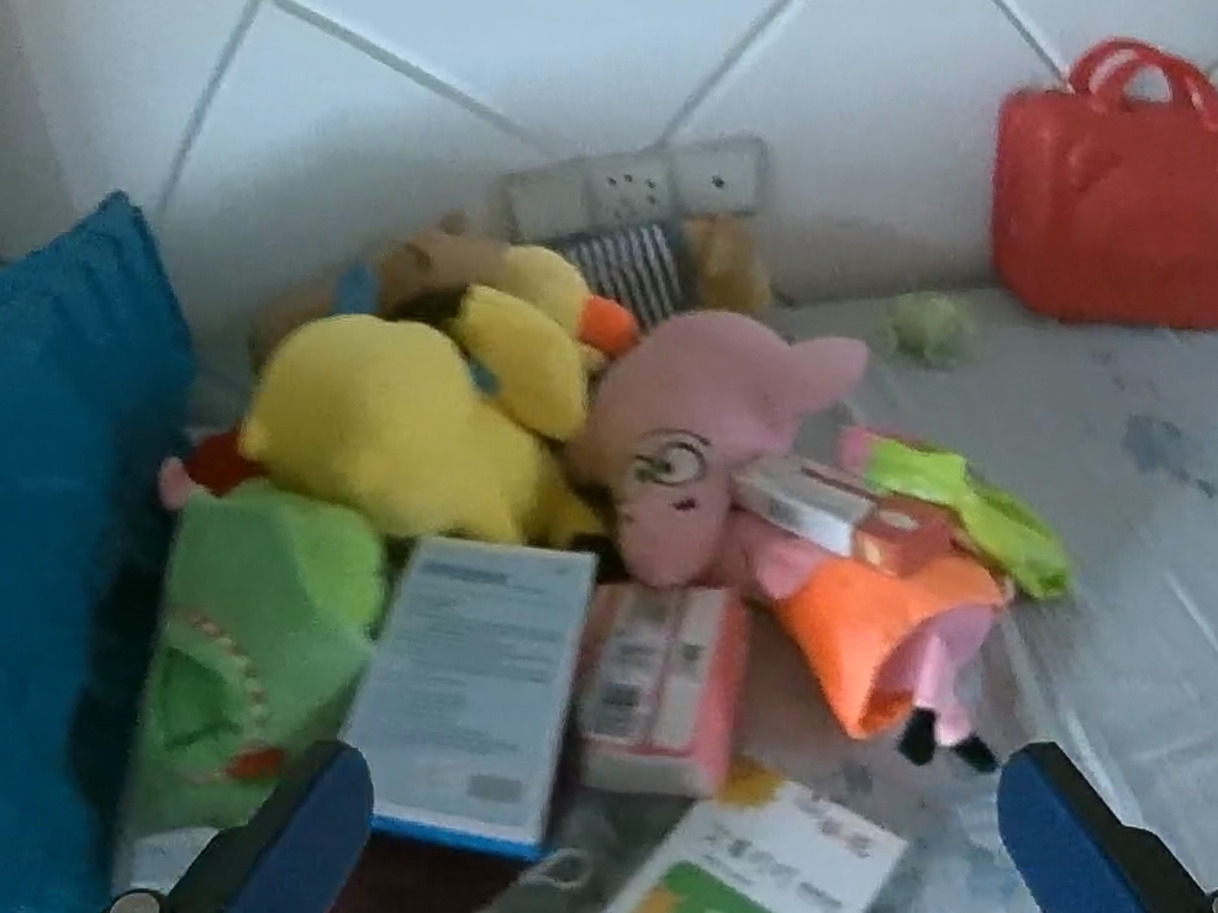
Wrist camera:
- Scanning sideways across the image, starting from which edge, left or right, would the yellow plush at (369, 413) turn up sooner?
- left
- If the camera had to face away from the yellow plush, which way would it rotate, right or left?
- right
